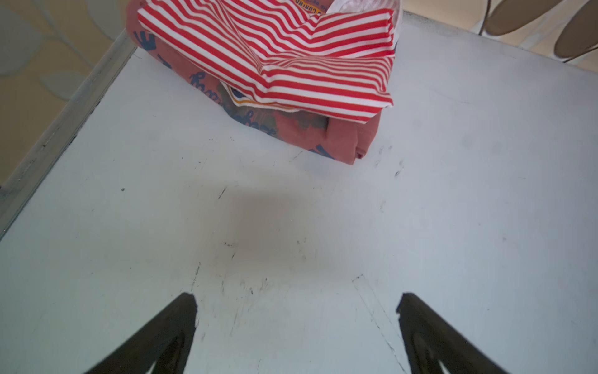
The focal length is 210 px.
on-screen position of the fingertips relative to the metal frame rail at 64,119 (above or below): Below.
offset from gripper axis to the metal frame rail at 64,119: 269 mm left, 44 mm up.
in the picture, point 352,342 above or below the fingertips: Below.
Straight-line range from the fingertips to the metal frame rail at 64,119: 329 mm.
